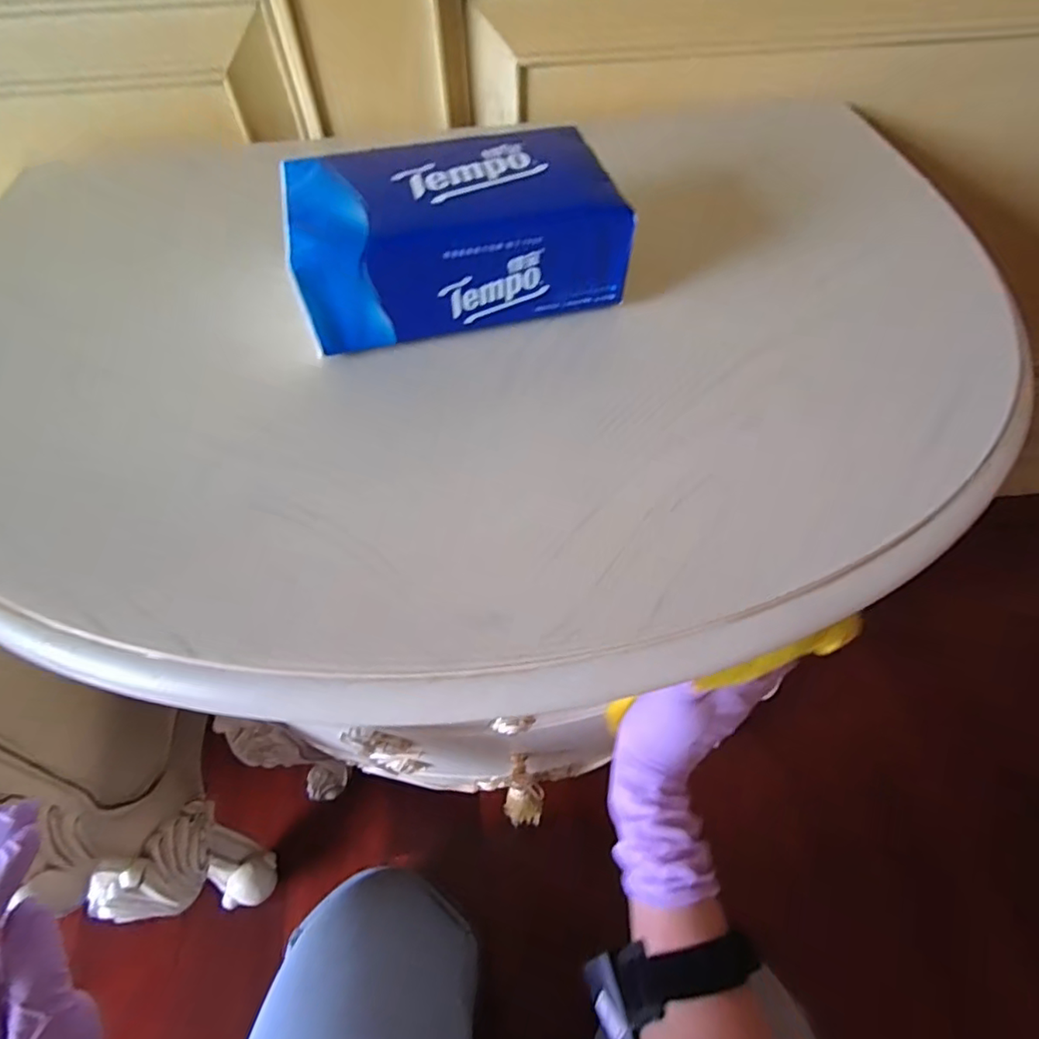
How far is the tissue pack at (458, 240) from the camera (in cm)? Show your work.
Edge pixels: (288, 260), (635, 215)
Physical size ≈ 18.5 cm
Apparent size = √((635 − 288)² + (260 − 215)²) = 350 px
Focal length ≈ 570 px
Distance from the camera = focal length × physical size / apparent size = 570 × 18.5 / 350 = 30.1 cm
